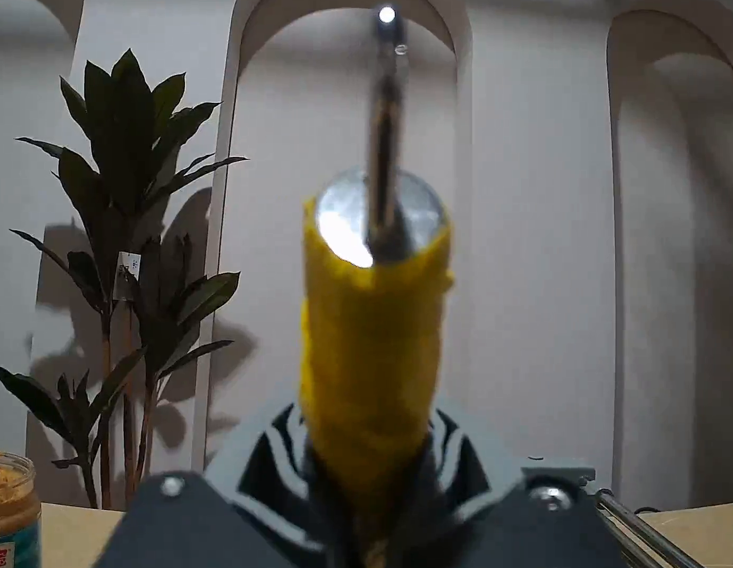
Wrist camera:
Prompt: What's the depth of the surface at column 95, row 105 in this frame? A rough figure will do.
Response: 117 centimetres

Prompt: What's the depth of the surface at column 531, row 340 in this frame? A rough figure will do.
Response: 159 centimetres

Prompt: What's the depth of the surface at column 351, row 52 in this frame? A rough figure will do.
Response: 177 centimetres

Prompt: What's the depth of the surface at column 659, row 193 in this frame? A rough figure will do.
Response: 187 centimetres

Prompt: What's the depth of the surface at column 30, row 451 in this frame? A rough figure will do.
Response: 141 centimetres

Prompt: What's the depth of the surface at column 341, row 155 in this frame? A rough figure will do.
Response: 175 centimetres

